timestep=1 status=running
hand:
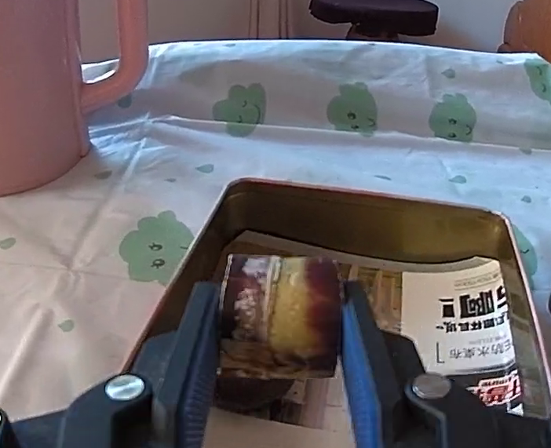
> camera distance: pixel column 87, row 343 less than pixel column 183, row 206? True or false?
True.
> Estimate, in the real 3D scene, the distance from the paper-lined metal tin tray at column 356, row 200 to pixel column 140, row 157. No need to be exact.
0.19 meters or so.
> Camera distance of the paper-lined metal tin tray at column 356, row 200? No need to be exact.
The paper-lined metal tin tray at column 356, row 200 sits about 0.25 meters away.
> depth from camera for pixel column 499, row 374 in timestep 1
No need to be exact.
I'd say 0.19 meters.
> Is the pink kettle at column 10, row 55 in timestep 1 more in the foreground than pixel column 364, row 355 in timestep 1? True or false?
False.
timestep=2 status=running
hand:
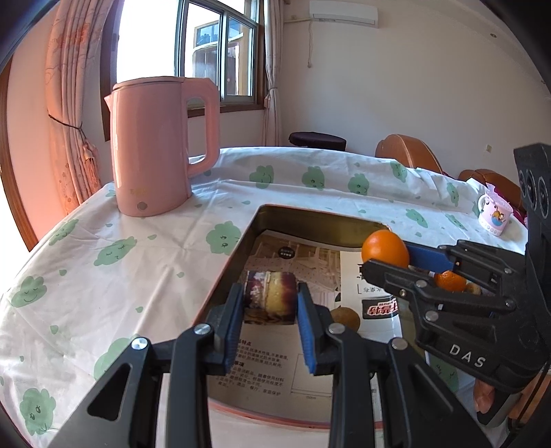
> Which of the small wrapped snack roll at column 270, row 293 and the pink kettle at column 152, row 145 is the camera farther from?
The pink kettle, I'd say.
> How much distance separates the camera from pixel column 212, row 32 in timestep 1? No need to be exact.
Maybe 1.99 meters.
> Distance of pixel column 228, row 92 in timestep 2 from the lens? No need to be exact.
Depth: 1.60 meters.
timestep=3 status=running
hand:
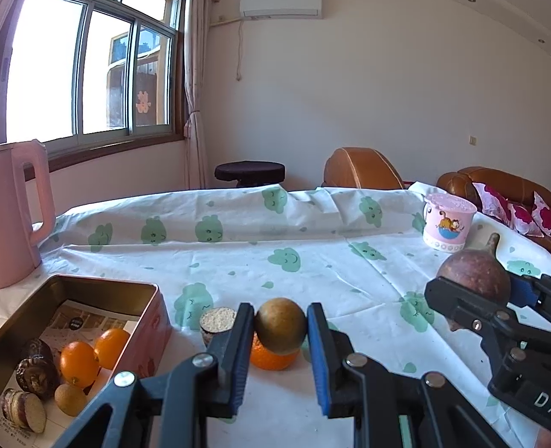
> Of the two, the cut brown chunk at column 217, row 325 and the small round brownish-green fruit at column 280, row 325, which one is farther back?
My answer is the cut brown chunk.
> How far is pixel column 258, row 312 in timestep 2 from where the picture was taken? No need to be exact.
The depth is 0.11 meters.
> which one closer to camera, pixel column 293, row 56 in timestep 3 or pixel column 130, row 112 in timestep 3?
Pixel column 130, row 112 in timestep 3 is closer.
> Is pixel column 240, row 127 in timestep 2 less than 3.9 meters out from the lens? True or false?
True.
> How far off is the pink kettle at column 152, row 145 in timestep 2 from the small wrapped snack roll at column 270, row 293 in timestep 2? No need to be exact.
About 0.28 meters.
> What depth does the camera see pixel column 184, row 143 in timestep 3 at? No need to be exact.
Maybe 2.24 meters.
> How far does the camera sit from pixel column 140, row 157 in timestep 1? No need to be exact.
0.36 meters from the camera.
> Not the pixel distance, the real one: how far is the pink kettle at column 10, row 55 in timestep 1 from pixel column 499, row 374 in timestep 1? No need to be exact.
About 0.35 meters.
